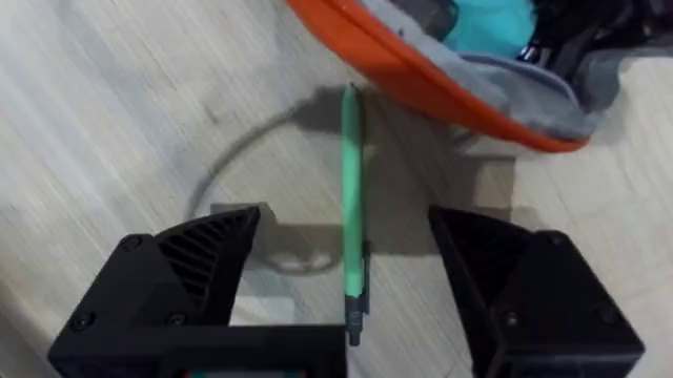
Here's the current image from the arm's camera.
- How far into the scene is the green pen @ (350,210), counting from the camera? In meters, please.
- 0.206 meters
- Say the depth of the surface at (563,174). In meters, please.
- 0.199 meters
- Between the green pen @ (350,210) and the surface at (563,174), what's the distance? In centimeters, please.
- 11.1 centimeters
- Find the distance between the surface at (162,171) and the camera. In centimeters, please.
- 22.1 centimeters
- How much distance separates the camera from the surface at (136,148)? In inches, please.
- 8.6 inches
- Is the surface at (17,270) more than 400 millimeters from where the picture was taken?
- nope
